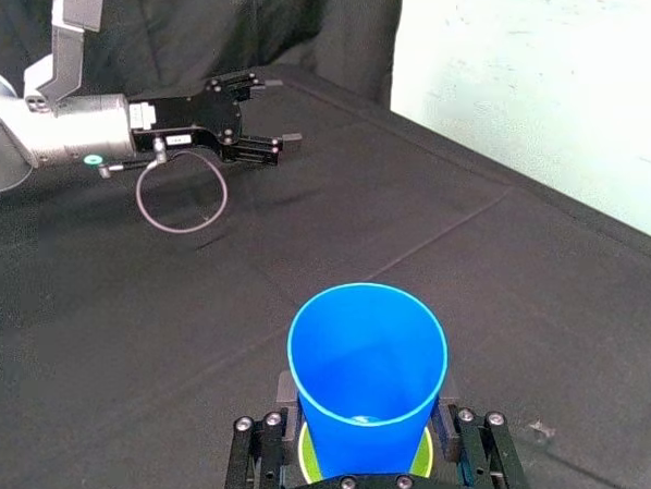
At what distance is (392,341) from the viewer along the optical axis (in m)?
0.179

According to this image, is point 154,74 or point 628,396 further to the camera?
point 154,74

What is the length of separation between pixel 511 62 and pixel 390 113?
28.1 cm

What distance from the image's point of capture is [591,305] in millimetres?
370

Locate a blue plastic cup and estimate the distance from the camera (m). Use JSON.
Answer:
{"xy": [368, 355], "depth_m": 0.186}

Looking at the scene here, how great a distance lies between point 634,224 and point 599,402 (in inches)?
21.00

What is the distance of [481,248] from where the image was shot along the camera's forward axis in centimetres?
43.1

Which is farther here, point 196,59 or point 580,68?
point 196,59

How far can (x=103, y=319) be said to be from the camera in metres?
0.374

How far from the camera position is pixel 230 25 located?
0.784 m

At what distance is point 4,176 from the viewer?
0.370 metres

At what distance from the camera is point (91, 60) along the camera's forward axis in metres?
0.719

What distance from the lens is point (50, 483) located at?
0.898 feet

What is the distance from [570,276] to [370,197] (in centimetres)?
22.6

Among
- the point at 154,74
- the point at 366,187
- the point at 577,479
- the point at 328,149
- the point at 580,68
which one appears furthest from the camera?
the point at 154,74

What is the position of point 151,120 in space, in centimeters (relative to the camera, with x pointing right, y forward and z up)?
(-15.4, 38.4, 11.0)

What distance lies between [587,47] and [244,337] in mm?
682

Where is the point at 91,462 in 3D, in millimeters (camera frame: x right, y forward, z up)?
(-153, 282, -143)
